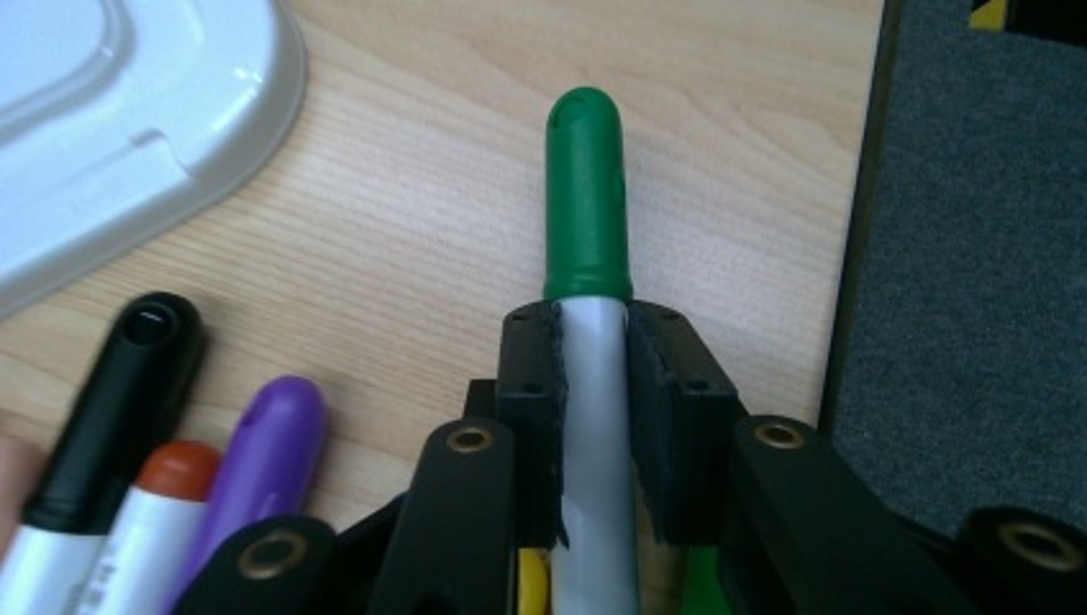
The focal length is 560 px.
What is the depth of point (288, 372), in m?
0.124
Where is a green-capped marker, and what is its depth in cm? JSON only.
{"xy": [585, 185], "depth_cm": 9.8}
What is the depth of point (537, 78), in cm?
14.5
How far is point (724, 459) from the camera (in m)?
0.073
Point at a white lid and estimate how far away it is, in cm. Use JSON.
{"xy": [152, 85], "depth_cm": 13.7}
